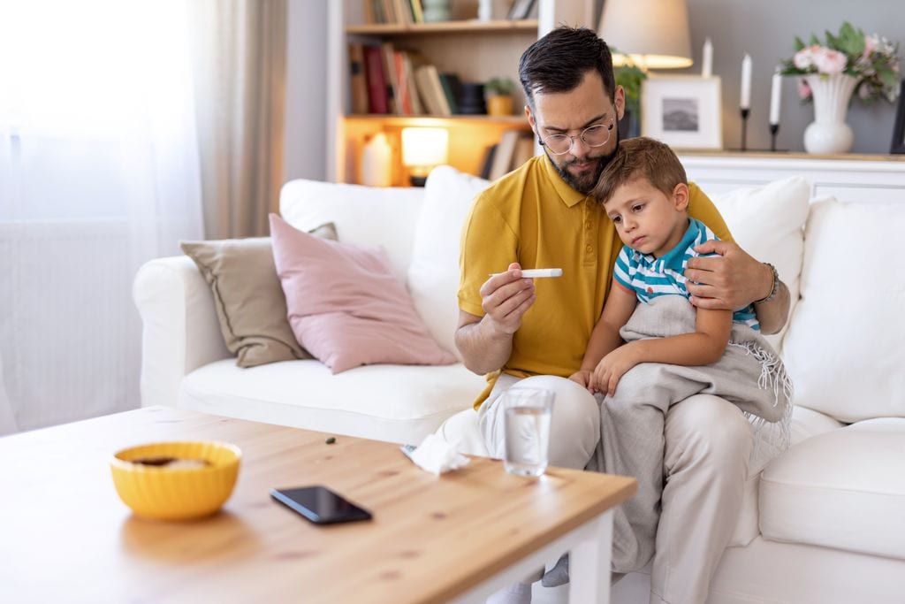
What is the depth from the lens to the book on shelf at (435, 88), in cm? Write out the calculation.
Edge pixels: (422, 65), (441, 117)
Actual size parallel to the image plane ≈ 22.5 cm
Size in the image = √((441 − 422)² + (117 − 65)²) = 55 px
Focal length ≈ 1010 px
Depth = focal length × actual size / size in the image = 1010 × 22.5 / 55 = 413.2 cm
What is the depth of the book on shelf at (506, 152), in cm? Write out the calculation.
Edge pixels: (512, 130), (495, 180)
Actual size parallel to the image plane ≈ 20.9 cm
Size in the image = √((512 − 495)² + (180 − 130)²) = 53 px
Depth = focal length × actual size / size in the image = 1010 × 20.9 / 53 = 398.3 cm
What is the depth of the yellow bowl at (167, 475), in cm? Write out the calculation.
Edge pixels: (110, 474), (240, 474)
Actual size parallel to the image plane ≈ 14.0 cm
Size in the image = 240 − 110 = 130 px
Depth = focal length × actual size / size in the image = 1010 × 14.0 / 130 = 108.8 cm
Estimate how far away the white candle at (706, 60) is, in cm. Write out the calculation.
Edge pixels: (708, 37), (706, 77)
Actual size parallel to the image plane ≈ 15.0 cm
Size in the image = √((708 − 706)² + (77 − 37)²) = 40 px
Depth = focal length × actual size / size in the image = 1010 × 15.0 / 40 = 378.8 cm
